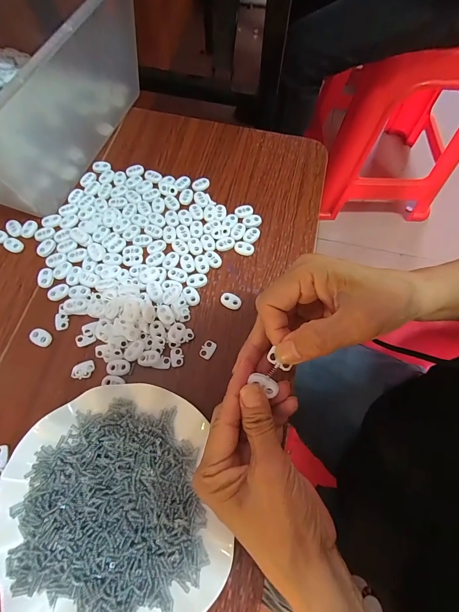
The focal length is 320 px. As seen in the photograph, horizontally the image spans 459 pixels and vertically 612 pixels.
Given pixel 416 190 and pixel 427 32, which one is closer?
pixel 427 32

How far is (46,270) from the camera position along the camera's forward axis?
348 millimetres

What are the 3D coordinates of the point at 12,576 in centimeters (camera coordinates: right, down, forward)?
(-16.2, 20.1, 24.0)

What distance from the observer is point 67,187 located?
0.390 metres

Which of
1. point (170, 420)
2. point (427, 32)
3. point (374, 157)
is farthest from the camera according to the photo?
point (374, 157)

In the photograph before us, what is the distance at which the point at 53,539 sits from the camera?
9.71 inches

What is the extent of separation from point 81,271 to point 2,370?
124mm

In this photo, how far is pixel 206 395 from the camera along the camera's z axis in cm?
30.8

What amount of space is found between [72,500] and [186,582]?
108mm

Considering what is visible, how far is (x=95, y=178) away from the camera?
39.5 cm

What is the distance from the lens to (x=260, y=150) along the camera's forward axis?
0.429m

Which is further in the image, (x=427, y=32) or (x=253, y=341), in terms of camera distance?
(x=427, y=32)

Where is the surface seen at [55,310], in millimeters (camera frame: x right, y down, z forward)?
(-184, 4, 336)

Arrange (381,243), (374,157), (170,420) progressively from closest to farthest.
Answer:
(170,420)
(381,243)
(374,157)

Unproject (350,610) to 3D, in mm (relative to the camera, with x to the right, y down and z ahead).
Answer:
(67, 169, 179)

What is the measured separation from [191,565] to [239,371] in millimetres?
156

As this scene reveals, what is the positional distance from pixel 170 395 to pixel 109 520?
10.5 centimetres

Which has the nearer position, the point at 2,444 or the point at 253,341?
the point at 253,341

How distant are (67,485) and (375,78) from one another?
0.890 m

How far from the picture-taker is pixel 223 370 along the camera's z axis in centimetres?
31.7

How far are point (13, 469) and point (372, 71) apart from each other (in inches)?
35.37

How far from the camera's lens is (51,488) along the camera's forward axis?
0.262 metres

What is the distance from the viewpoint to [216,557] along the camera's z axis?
0.248 m
